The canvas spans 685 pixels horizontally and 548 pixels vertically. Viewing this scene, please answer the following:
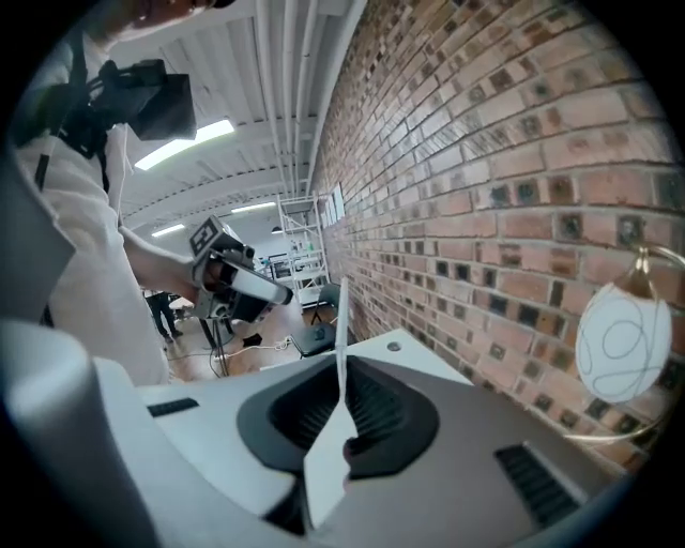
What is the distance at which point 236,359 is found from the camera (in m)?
1.623

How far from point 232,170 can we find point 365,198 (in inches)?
137.01

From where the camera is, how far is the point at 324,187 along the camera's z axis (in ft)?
5.900

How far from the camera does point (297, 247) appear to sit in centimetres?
281.1

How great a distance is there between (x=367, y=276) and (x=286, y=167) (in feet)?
9.772

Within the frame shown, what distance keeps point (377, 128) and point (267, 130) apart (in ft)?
6.467

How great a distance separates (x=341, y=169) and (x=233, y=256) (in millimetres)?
1201

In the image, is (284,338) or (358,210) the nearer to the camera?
(358,210)

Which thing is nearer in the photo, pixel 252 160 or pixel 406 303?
pixel 406 303

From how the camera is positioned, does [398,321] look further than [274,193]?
No

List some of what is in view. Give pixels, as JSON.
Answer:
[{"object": "thin card stand", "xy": [341, 322]}]

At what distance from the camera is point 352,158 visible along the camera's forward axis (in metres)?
0.898

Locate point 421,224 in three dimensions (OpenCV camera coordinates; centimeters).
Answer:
(27.1, -16.3, 50.3)

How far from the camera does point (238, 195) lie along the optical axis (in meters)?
3.784

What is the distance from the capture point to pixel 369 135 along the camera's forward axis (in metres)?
0.642

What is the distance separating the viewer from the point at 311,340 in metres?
1.255

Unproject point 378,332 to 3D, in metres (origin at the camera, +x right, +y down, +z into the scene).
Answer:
(0.257, 0.419, 1.070)

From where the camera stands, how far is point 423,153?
40.1cm
